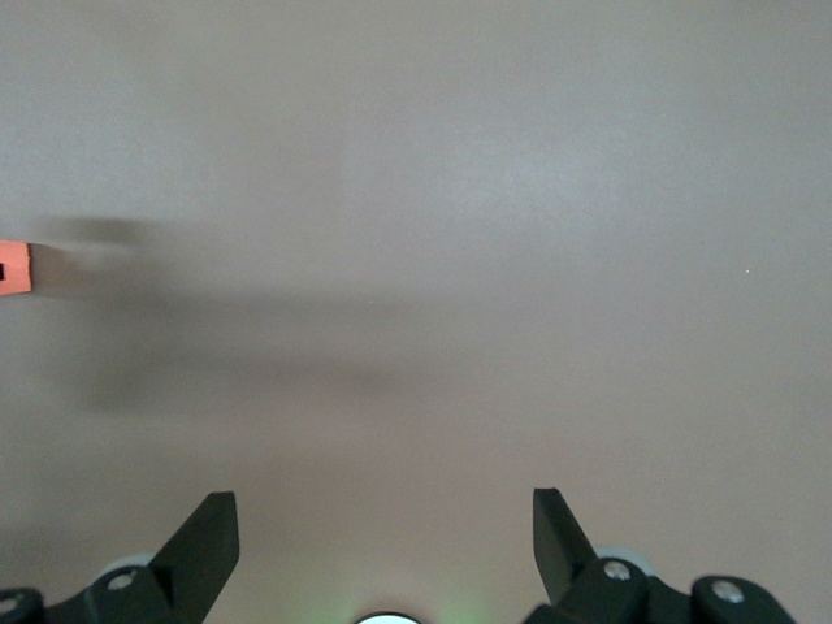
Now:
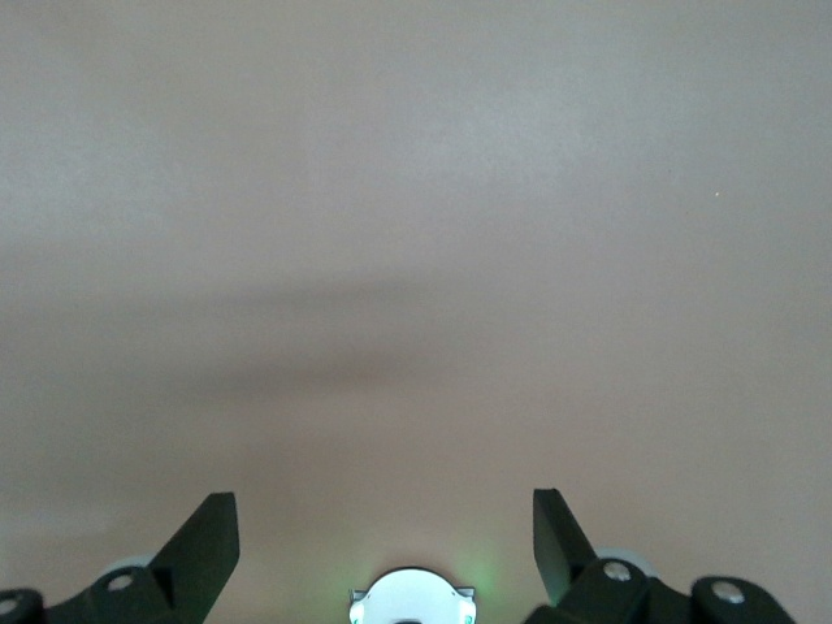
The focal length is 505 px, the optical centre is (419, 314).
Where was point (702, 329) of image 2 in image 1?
[718, 404]
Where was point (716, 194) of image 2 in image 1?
[746, 271]
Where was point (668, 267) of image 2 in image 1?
[690, 337]
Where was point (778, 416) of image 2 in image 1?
[786, 502]
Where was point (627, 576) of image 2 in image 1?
on the gripper
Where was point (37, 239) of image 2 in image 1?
[64, 233]
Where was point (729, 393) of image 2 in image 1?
[739, 472]
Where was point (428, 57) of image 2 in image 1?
[476, 105]
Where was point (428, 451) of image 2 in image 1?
[426, 494]
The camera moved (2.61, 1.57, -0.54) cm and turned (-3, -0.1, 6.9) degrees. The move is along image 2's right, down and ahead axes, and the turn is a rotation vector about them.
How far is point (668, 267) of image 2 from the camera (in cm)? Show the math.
Same point in image 1: (690, 337)
Lens distortion: small
Without the rotation = (690, 337) rotated by (3, 0.1, -6.9) degrees = (691, 278)
Shift in x = 691 - 668 = 23 px
Pixels from centre = 691 - 419 = 272 px
Depth = (focal length × move right - pixels from centre × move ahead) / shift = (505 × 2.61 - 272 × (-0.54)) / 23 = (1318.05 - (-146.88)) / 23 = 1464.93 / 23 = 63.7 cm
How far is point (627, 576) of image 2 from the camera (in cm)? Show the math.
Same point in image 1: it moves with the camera, so can't triangulate
Estimated depth ≈ 10.1 cm
